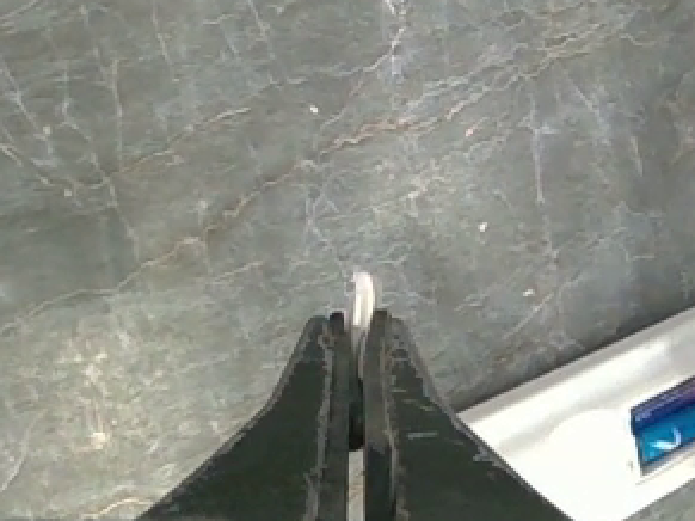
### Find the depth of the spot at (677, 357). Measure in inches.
About 12.3 inches

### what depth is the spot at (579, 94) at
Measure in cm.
About 31.2 centimeters

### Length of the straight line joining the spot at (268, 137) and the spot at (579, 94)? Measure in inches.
About 4.2 inches

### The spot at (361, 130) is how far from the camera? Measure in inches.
About 10.8 inches

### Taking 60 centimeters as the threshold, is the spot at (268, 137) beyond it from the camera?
No

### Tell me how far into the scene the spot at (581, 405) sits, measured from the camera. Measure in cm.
About 29.1 centimeters

